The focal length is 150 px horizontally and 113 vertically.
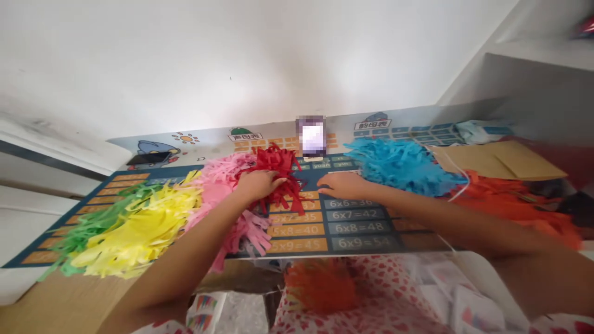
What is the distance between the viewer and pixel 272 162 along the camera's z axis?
0.49 m

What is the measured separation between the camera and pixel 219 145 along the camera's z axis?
62.3cm

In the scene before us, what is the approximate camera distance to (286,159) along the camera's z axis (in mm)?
511

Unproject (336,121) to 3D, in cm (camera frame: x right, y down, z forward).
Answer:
(12.7, -21.8, 52.6)

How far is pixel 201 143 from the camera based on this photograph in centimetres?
60.1

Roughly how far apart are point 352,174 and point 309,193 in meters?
0.16

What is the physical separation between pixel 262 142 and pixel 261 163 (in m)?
0.17

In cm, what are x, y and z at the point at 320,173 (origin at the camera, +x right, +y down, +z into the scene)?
(6.4, 2.7, 47.2)

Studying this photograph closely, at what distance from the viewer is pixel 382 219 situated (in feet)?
1.17

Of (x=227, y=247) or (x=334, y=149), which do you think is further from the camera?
(x=334, y=149)

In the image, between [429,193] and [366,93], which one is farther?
[366,93]

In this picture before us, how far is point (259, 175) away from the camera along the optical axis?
13.76 inches

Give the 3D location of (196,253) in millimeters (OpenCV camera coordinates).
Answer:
(-164, 182, 230)

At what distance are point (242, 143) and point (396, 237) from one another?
63.8 centimetres

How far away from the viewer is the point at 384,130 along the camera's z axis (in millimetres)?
573

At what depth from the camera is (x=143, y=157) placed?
25.00 inches

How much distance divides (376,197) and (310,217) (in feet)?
0.58

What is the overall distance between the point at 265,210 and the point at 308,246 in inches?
6.13

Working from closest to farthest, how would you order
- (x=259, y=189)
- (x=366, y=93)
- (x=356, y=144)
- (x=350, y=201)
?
(x=259, y=189) < (x=350, y=201) < (x=366, y=93) < (x=356, y=144)

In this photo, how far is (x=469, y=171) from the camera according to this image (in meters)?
0.35

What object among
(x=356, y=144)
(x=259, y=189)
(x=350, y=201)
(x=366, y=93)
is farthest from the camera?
(x=356, y=144)

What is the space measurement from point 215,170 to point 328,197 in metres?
0.36

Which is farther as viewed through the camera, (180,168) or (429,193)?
(180,168)
